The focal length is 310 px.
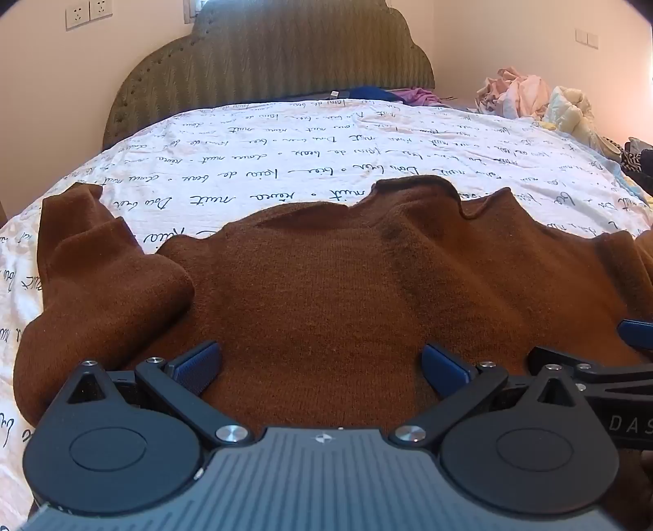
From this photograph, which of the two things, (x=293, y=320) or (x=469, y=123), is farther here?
(x=469, y=123)

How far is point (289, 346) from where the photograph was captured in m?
0.14

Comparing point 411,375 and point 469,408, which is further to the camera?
point 411,375

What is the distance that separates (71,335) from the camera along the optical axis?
0.360ft

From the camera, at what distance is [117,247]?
192 mm

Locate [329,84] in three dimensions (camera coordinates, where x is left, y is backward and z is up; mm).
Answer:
(-36, -1276, 920)

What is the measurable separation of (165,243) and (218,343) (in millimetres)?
91

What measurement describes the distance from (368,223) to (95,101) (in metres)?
1.04

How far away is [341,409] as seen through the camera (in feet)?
0.38

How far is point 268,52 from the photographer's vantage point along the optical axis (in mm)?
986

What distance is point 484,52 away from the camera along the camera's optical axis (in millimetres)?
1513

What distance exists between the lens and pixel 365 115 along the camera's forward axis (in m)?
0.52

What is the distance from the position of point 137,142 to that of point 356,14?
1.40 metres

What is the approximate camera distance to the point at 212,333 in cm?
14.9

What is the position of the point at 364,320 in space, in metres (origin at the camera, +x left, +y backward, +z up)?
(-0.022, -0.155, -0.024)

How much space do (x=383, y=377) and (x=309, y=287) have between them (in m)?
0.07

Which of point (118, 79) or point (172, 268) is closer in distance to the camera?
point (172, 268)
